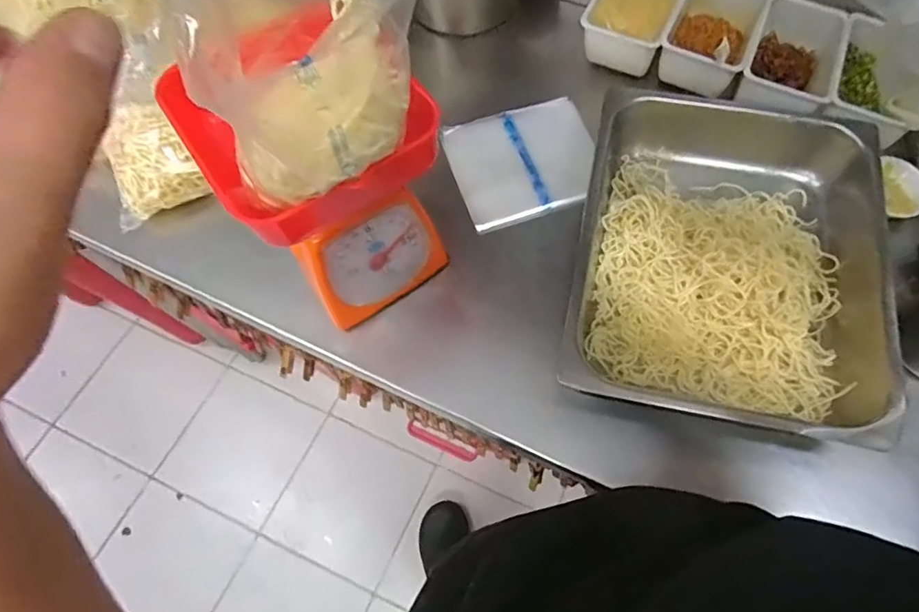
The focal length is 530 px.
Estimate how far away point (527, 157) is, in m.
0.576
